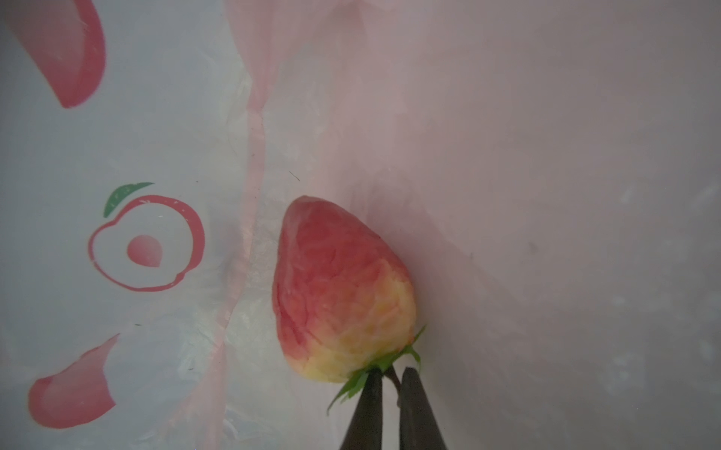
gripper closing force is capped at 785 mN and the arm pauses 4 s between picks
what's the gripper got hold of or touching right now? the stem end of the fruit, by the look of it
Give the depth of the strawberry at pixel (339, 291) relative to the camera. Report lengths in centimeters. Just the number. 8
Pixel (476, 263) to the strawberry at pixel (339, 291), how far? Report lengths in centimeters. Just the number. 5
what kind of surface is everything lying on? thin, wrinkled plastic sheeting, white and pinkish
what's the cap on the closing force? 785 mN
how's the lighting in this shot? dim and a bit hazy
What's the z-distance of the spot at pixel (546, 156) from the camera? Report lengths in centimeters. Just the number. 7
